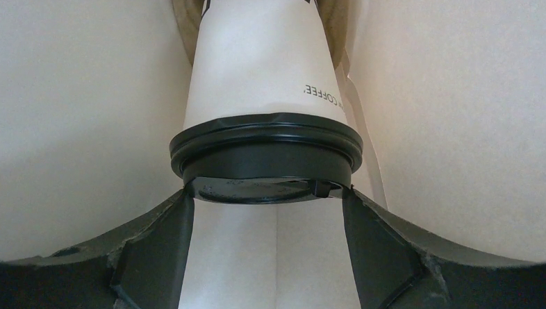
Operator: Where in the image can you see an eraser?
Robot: Not visible
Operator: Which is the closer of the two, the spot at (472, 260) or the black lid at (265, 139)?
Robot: The spot at (472, 260)
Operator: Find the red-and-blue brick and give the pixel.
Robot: Red-and-blue brick not visible
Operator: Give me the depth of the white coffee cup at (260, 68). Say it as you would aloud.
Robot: Fourteen centimetres
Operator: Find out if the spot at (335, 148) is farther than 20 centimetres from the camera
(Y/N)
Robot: N
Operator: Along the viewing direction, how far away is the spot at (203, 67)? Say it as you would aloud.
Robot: Sixteen centimetres
